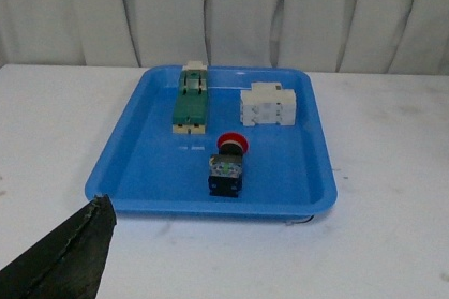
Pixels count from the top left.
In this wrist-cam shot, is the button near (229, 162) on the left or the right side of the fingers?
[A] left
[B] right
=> A
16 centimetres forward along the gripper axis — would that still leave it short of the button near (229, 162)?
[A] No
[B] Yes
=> B
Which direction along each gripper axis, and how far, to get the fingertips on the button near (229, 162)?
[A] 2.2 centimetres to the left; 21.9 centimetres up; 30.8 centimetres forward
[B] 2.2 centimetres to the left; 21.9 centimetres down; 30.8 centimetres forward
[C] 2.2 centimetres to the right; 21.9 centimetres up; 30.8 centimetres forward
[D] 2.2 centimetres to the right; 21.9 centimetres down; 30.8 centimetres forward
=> B
